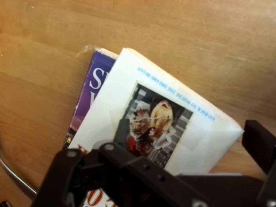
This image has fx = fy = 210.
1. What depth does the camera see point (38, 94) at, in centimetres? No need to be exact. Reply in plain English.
Point (38, 94) has a depth from the camera of 26cm.
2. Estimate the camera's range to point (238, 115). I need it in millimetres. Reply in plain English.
The camera sees point (238, 115) at a depth of 186mm.
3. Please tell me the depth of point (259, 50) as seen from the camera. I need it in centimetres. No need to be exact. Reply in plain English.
The camera is separated from point (259, 50) by 17cm.
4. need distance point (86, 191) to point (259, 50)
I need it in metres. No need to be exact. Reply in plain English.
The 3D distance between point (86, 191) and point (259, 50) comes to 0.17m.
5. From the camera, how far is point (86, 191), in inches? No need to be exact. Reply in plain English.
Along the camera's viewing axis, point (86, 191) is 5in out.
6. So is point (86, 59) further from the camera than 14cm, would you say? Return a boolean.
true
